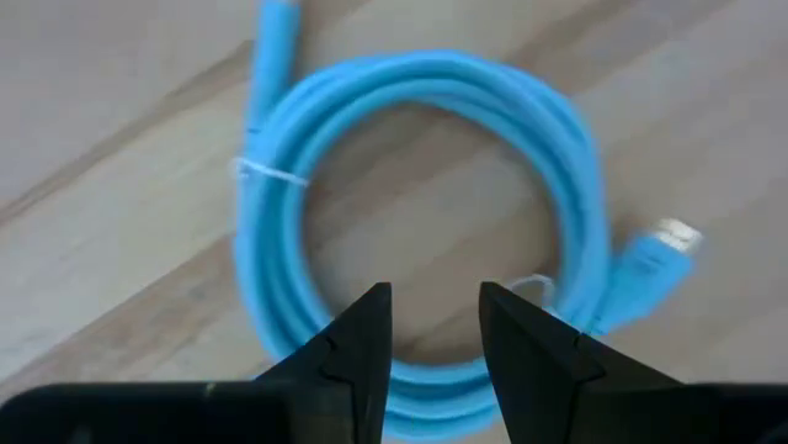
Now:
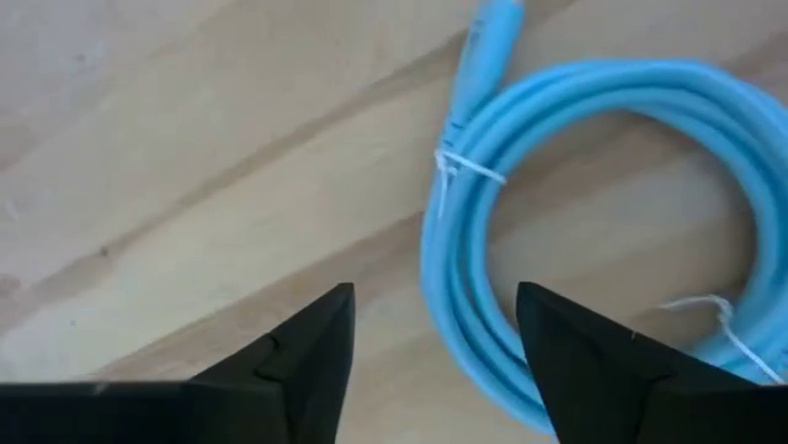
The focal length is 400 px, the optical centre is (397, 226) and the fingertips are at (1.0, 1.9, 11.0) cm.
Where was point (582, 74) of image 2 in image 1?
[359, 70]
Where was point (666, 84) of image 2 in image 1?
[437, 74]
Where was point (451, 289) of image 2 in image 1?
[273, 305]
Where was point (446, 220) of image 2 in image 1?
[250, 230]
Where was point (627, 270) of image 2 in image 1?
[456, 262]
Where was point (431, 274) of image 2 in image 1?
[247, 291]
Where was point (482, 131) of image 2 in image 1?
[273, 134]
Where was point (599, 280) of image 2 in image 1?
[432, 276]
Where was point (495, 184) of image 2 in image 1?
[297, 187]
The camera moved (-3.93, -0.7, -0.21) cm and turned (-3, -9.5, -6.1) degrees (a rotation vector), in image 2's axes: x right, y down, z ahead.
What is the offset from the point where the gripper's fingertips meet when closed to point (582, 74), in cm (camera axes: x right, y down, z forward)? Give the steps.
In image 1: (359, 70)
Lens distortion: small
Without the rotation = (359, 70) rotated by (3, 9.5, 6.1) degrees = (444, 45)
Shift in x = 444 − 582 = -138 px
Pixels from centre = 444 − 397 = 47 px
Depth = (focal length × move right − pixels from centre × move ahead) ÷ shift = (400 × (-3.93) − 47 × (-0.21)) ÷ (-138) = (-1572 − (-9.87)) ÷ (-138) = -1562.13 ÷ (-138) = 11.3 cm
Right of the camera = (x − centre x) × depth ÷ focal length = (582 − 397) × 11.3 ÷ 400 = 5.2 cm
Down from the camera = (y − centre y) × depth ÷ focal length = (74 − 226) × 11.3 ÷ 400 = -4.3 cm
From the fingertips = (right, down, depth) − fingertips = (5.2, -4.3, 11.3) − (1.0, 1.9, 11.0) = (4.2, -6.2, 0.3) cm
Between the fingers? no
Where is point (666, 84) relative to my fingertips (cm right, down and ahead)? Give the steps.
In image 1: (437, 74)
Lens distortion: small
Without the rotation = (437, 74) rotated by (3, 9.5, 6.1) degrees = (526, 53)
Shift in x = 526 − 666 = -140 px
Pixels from centre = 526 − 397 = 129 px
Depth = (focal length × move right − pixels from centre × move ahead) ÷ shift = (400 × (-3.93) − 129 × (-0.21)) ÷ (-140) = (-1572 − (-27.09)) ÷ (-140) = -1544.91 ÷ (-140) = 11.0 cm
Right of the camera = (x − centre x) × depth ÷ focal length = (666 − 397) × 11.0 ÷ 400 = 7.4 cm
Down from the camera = (y − centre y) × depth ÷ focal length = (84 − 226) × 11.0 ÷ 400 = -3.9 cm
From the fingertips = (right, down, depth) − fingertips = (7.4, -3.9, 11.0) − (1.0, 1.9, 11.0) = (6.4, -5.8, 0.0) cm
Between the fingers? no
